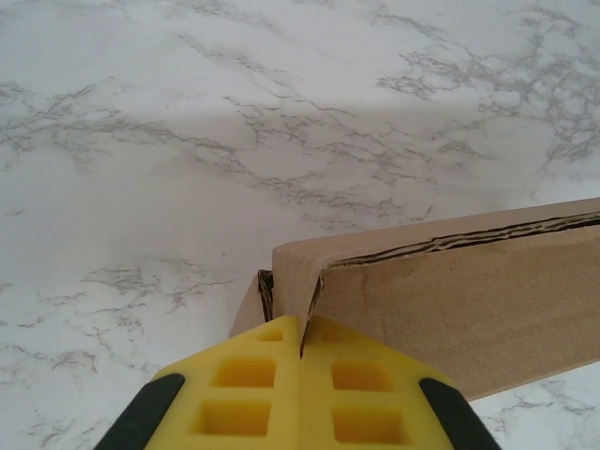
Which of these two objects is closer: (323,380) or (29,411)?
(323,380)

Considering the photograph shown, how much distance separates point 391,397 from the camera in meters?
0.060

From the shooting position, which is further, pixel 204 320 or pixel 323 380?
pixel 204 320

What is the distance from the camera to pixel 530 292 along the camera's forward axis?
183 mm

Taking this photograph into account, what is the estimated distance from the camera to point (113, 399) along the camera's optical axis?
0.226 m

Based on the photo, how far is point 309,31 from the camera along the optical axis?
1.227ft

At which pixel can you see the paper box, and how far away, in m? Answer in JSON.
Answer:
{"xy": [459, 300], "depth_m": 0.170}

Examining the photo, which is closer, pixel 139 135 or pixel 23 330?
pixel 23 330

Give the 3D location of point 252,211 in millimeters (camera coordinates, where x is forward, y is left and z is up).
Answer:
(291, 36, 10)

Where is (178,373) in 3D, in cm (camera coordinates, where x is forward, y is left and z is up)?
(6.5, 2.1, -2.7)

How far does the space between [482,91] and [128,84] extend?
1.178 ft

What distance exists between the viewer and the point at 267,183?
0.992ft

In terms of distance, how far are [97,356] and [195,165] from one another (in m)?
0.152

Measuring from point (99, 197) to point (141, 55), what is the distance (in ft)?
0.451

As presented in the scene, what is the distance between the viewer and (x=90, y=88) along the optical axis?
0.297 m

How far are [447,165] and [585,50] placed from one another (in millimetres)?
309

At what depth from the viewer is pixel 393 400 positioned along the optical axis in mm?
59

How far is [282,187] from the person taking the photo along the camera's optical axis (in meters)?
0.305
